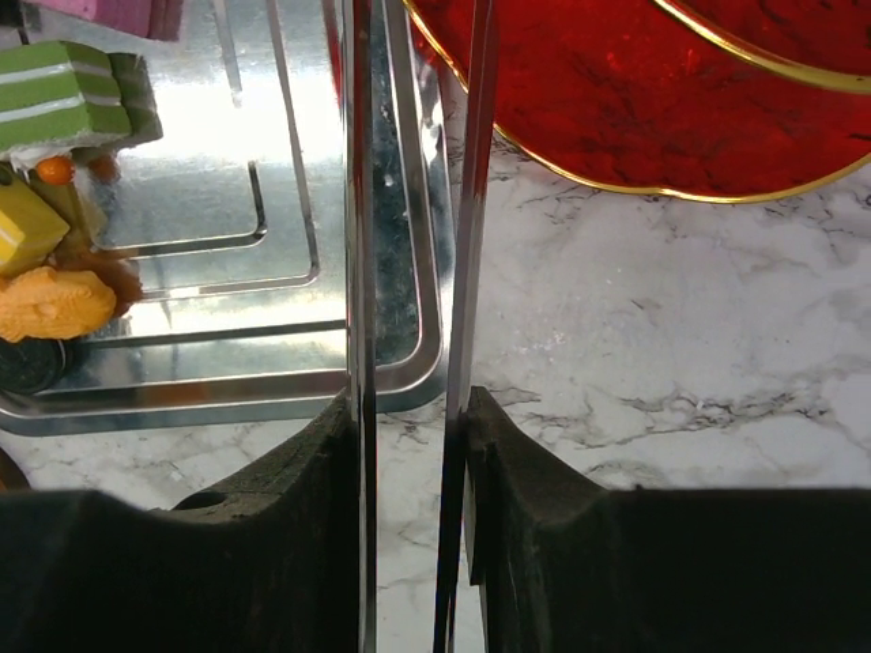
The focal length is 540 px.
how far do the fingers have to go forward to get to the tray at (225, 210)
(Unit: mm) 116
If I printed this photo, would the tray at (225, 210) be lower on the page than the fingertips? nope
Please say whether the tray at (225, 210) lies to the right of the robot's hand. nope
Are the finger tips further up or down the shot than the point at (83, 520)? up
